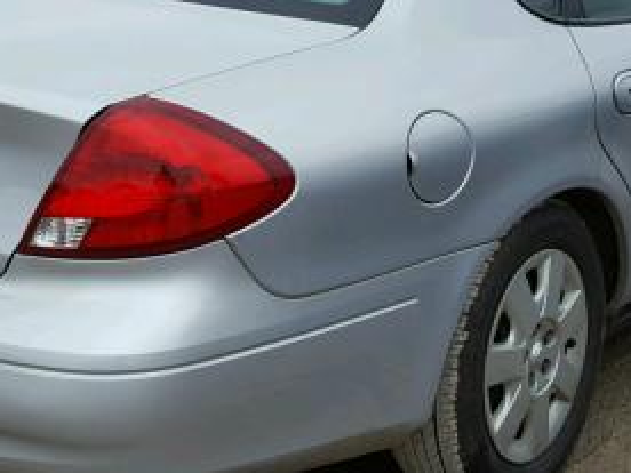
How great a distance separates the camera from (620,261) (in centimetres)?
356

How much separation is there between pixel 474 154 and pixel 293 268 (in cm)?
52

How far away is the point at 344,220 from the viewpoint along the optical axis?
2.68 meters

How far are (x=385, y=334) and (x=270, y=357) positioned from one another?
29 cm

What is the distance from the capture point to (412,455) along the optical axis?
3104 mm

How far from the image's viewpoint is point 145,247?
251 cm

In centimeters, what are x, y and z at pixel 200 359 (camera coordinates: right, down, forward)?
(-20, 21, 251)

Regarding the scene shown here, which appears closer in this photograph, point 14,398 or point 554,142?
point 14,398

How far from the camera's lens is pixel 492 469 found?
3.17 meters

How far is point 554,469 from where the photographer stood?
341 cm

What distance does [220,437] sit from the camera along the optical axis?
2600 mm

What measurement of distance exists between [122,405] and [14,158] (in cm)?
48

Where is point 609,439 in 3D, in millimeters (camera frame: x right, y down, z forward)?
(719, 497, 3687)

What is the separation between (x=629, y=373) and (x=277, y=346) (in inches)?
69.3

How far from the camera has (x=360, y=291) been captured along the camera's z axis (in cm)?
274

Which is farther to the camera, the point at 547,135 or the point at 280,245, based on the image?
the point at 547,135

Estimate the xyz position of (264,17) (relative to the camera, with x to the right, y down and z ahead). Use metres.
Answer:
(-0.10, -0.44, 2.96)

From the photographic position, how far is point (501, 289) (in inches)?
120

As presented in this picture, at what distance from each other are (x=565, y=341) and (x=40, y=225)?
52.8 inches

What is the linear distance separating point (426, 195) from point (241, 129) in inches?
17.3

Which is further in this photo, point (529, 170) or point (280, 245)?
point (529, 170)
